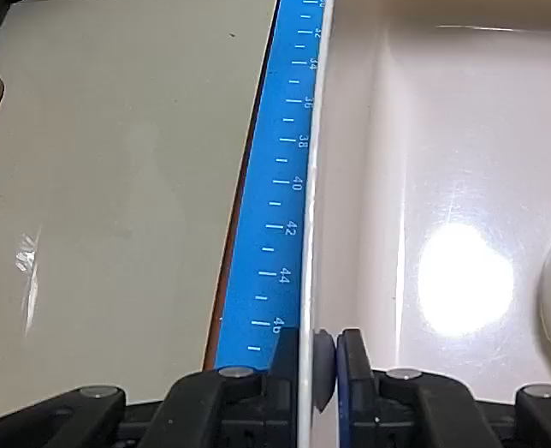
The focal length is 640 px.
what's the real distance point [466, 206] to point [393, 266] About 3.9 centimeters.
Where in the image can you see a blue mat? [288, 161]
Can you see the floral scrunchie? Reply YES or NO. NO.
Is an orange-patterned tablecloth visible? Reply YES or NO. NO.
